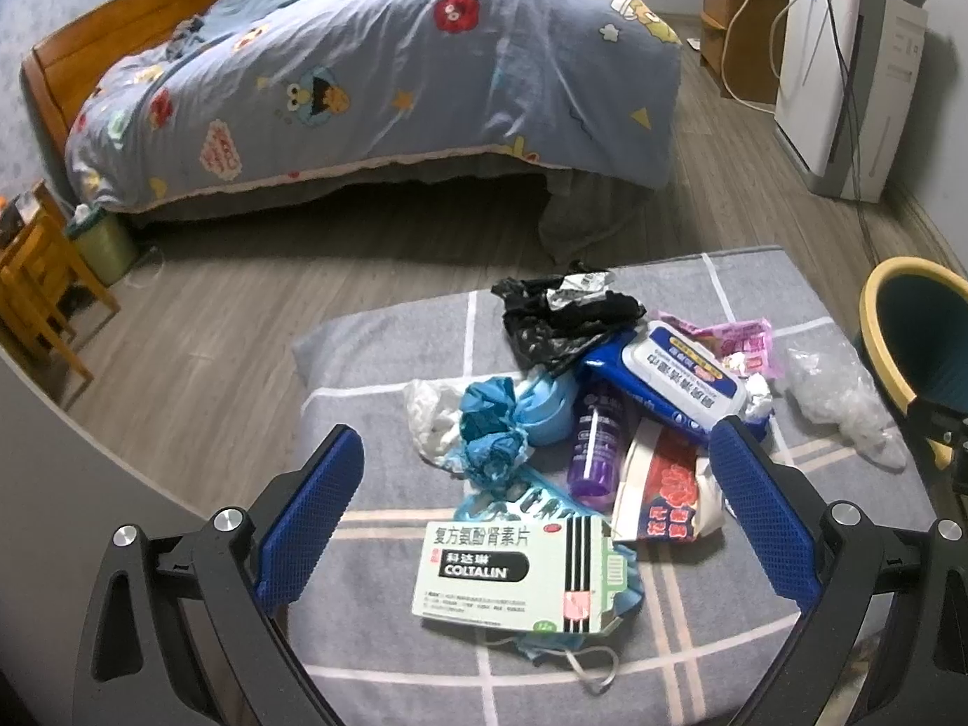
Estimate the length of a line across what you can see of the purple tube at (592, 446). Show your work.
Actual size ~ 3.5 cm
Opposite edges: (573, 443), (622, 452)
Size in pixels = sqrt((622 - 573)**2 + (452 - 443)**2) = 50 px
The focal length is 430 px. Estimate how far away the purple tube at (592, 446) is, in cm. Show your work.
Distance from the camera = focal length * actual size / size in pixels = 430 * 3.5 / 50 = 30.1 cm
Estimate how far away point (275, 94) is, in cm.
67.4
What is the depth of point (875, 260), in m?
0.740
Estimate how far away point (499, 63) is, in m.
0.594
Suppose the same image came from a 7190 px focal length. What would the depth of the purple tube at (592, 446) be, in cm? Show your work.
Distance from the camera = focal length * actual size / size in pixels = 7190 * 3.5 / 50 = 503.3 cm
